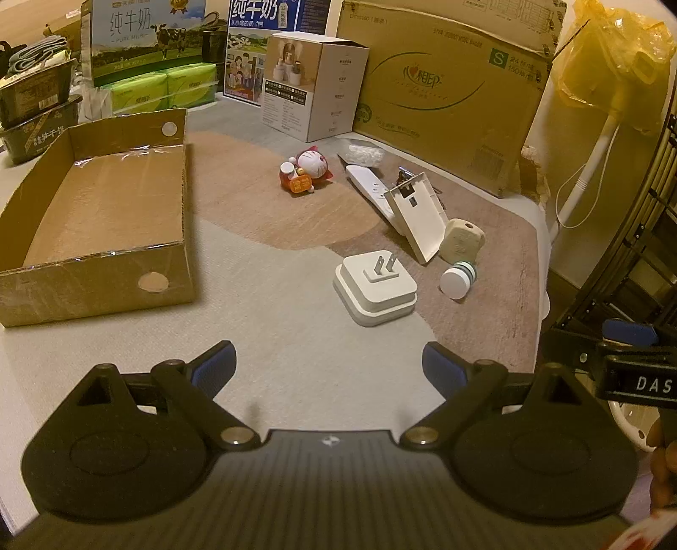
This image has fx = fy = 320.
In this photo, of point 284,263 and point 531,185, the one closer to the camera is point 284,263.
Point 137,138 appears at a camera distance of 402 mm.
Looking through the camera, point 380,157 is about 440 mm away.
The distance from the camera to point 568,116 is 716 mm.
